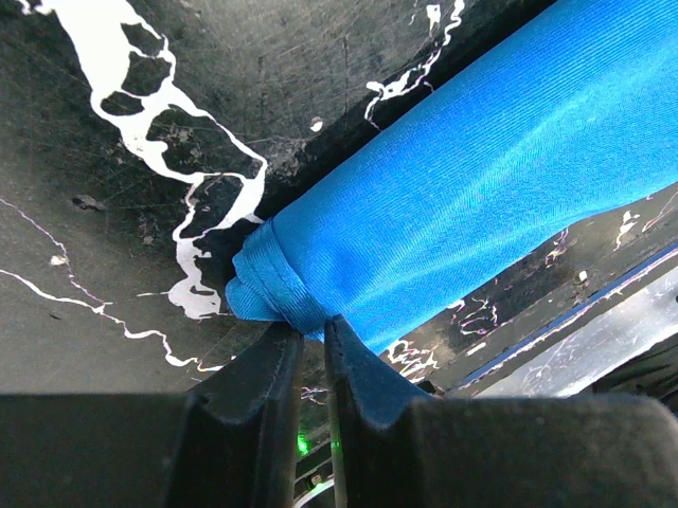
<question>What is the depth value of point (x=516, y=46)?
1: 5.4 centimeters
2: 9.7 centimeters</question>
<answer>2</answer>
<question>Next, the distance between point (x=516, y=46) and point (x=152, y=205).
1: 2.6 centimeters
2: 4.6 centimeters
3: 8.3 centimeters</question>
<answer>3</answer>
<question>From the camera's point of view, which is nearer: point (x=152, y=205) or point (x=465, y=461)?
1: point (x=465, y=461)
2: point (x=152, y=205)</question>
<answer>1</answer>
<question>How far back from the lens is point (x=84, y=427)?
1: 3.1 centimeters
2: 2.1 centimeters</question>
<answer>1</answer>
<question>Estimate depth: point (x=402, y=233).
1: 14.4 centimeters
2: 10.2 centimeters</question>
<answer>2</answer>
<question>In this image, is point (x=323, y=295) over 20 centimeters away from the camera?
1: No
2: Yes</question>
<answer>1</answer>
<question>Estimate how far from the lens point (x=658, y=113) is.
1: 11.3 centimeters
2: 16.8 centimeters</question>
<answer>1</answer>
